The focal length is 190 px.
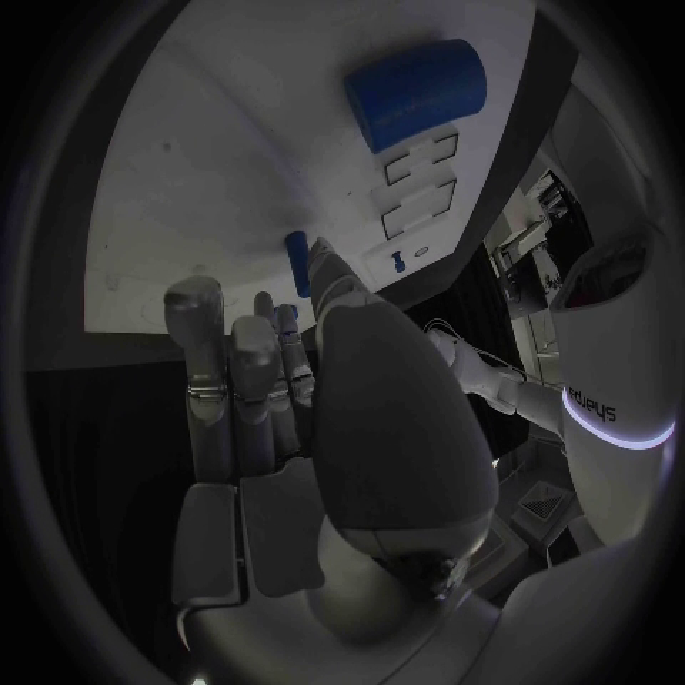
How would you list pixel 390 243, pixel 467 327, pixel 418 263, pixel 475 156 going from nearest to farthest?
pixel 475 156 → pixel 390 243 → pixel 418 263 → pixel 467 327

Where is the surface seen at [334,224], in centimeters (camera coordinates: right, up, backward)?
(-0.3, 8.0, -15.3)

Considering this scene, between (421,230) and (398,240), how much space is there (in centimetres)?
3.0

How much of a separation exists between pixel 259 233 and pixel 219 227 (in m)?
0.027

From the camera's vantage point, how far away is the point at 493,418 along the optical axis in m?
1.084

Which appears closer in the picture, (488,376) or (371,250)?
(371,250)

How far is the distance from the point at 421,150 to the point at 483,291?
1.512 meters

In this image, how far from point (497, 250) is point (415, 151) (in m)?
1.646

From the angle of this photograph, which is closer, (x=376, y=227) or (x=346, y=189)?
(x=346, y=189)

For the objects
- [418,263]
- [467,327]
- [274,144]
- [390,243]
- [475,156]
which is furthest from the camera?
[467,327]

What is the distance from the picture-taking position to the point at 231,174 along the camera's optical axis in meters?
0.070

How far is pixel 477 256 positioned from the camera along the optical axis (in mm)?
1159

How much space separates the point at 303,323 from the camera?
14.18 inches

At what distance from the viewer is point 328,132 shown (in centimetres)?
8.0

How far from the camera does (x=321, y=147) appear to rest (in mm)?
88

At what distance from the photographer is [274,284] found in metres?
0.186

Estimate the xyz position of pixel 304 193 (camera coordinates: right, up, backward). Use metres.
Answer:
(-0.020, 0.072, -0.102)

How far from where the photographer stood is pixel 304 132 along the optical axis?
0.248 ft

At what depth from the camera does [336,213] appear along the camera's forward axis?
141mm

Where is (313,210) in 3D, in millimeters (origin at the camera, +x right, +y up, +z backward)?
(-16, 70, -117)

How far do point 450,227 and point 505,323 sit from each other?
4.665 ft

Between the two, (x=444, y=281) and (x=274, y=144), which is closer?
(x=274, y=144)

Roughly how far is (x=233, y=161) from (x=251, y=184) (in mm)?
16
